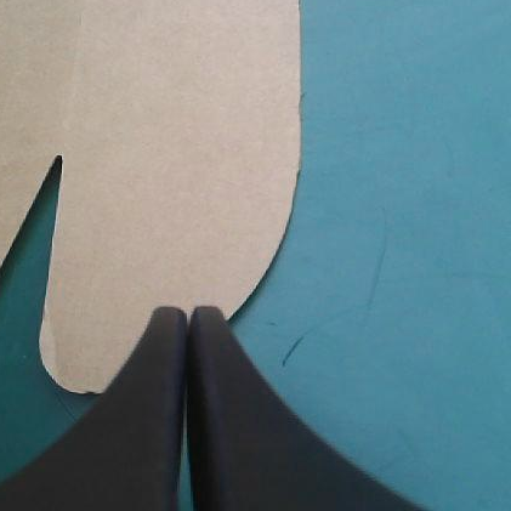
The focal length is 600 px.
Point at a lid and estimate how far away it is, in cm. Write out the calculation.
Pixel: (169, 170)
Edge pixels: (66, 146), (296, 173)
Apparent span = √((296 - 66)² + (173 - 146)²) = 232 px
True span ≈ 9.6 cm
Distance from the camera = focal length × true span / apparent span = 600 × 9.6 / 232 = 24.8 cm
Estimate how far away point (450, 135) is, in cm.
23.6
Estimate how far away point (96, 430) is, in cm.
7.5
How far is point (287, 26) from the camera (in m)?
0.26
